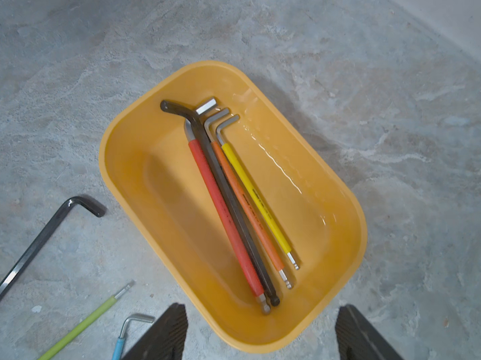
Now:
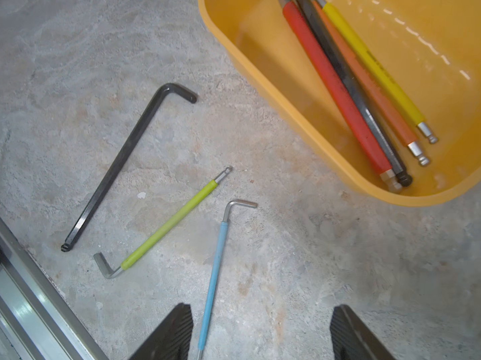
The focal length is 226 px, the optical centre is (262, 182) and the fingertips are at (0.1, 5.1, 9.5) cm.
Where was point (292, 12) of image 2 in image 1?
[196, 148]
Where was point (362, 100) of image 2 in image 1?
[244, 234]
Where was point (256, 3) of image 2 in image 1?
[167, 132]
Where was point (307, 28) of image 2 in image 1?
[206, 165]
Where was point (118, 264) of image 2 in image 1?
out of view
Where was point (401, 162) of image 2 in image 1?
[271, 287]
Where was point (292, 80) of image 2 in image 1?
[193, 204]
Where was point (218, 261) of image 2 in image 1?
out of view
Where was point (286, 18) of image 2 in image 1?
[191, 151]
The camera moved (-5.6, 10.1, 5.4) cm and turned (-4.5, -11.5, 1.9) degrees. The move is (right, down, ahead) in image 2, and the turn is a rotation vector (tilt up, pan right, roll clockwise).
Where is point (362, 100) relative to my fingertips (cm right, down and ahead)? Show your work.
In image 1: (244, 234)
Lens distortion: small, but non-square pixels can throw off triangulation
Depth by eye ≈ 20.0 cm
Right of the camera ≈ 8.8 cm
Down from the camera ≈ -6.8 cm
Offset = (right, down, depth) - fingertips = (8.8, -6.8, 20.0) - (0.1, 5.1, 9.5) = (8.7, -11.9, 10.5) cm
Between the fingers? no
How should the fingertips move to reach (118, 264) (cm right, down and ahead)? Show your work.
In image 1: out of view, so can't triangulate
Depth by eye ≈ 23.5 cm
Right of the camera ≈ -15.0 cm
Down from the camera ≈ 8.0 cm
Offset = (right, down, depth) - fingertips = (-15.0, 8.0, 23.5) - (0.1, 5.1, 9.5) = (-15.1, 2.9, 14.0) cm
Between the fingers? no
